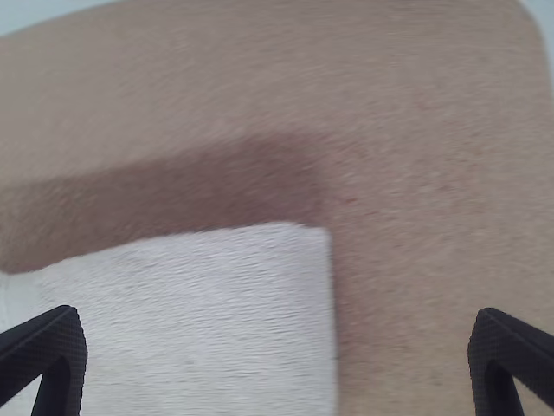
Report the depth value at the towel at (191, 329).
Looks like 0.234 metres.
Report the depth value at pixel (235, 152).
Looks like 0.242 metres.
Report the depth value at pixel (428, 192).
Looks like 0.232 metres.
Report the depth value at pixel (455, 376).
Looks like 0.221 metres.
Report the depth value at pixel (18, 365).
Looks like 0.068 metres.
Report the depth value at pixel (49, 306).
Looks like 0.241 metres.
